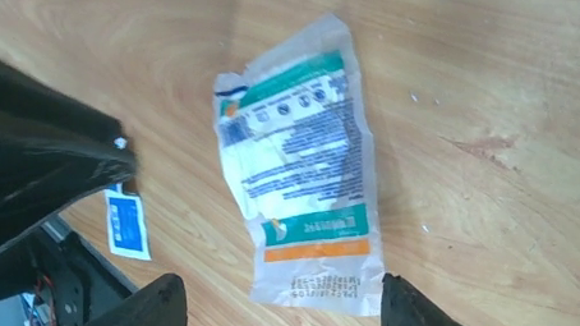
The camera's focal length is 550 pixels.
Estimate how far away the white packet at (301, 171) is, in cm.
25.7
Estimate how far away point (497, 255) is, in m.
0.213
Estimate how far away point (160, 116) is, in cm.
34.3
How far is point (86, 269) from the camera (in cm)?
46.9
